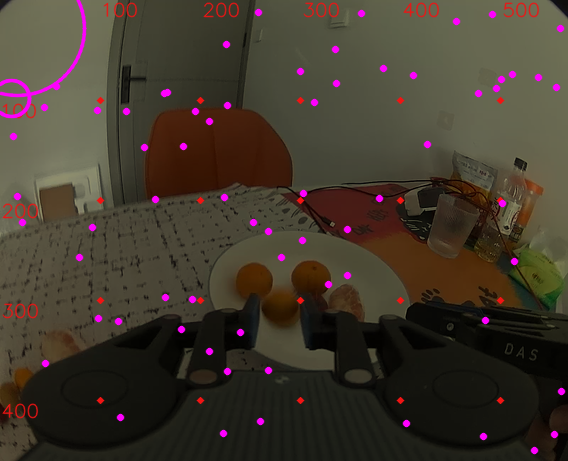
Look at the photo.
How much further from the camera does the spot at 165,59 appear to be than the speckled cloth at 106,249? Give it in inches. 34.9
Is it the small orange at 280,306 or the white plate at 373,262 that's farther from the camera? white plate
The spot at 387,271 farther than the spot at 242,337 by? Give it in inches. 8.0
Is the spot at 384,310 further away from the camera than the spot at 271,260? nope
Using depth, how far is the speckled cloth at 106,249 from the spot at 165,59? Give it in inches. 57.7
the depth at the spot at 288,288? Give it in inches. 11.8
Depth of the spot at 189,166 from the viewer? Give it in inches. 27.5
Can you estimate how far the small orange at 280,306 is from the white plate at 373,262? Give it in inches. 8.0
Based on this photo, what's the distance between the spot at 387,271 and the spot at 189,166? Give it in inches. 24.0
